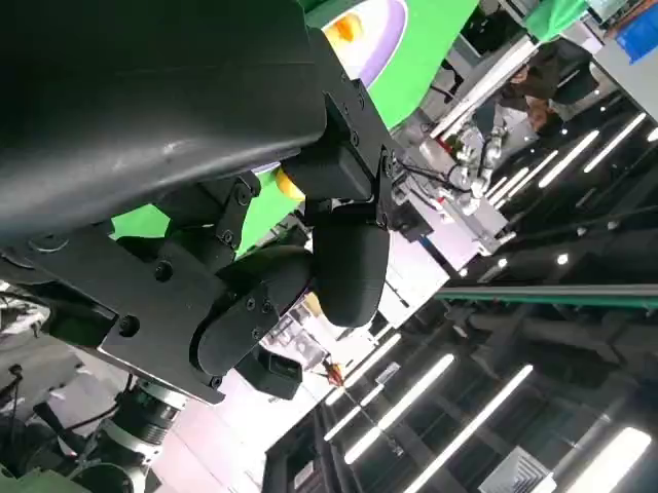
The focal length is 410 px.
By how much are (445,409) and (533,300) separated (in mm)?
1474

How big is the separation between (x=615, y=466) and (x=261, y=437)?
2.608m

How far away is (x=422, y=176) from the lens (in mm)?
3045

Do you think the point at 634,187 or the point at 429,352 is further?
the point at 429,352

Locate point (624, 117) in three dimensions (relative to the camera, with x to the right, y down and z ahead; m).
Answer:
(3.411, -1.544, 4.707)

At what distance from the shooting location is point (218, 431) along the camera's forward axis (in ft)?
11.364

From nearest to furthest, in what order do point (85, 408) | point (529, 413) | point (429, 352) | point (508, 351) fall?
point (85, 408) → point (529, 413) → point (508, 351) → point (429, 352)

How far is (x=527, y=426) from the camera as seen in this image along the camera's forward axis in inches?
130.21

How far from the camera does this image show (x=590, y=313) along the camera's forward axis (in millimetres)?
3813

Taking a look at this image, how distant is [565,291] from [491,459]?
1.685 m

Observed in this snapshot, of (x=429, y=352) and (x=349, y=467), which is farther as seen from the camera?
(x=429, y=352)

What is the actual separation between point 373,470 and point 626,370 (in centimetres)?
249.9

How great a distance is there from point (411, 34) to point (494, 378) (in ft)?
13.622

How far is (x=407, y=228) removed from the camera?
356.8 centimetres

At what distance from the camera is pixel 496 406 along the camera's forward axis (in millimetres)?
3621

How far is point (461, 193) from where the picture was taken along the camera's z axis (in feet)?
9.045

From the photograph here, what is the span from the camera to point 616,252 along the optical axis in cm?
398.1

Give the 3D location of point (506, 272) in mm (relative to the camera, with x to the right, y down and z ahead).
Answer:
(2245, 323, 5284)

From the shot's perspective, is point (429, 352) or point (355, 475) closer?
point (355, 475)

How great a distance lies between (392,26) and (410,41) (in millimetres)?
164

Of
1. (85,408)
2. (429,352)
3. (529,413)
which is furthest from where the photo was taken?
(429,352)

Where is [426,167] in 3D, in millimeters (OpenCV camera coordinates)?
(678, -597, 3004)

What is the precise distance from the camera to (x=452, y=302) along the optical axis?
18.846ft
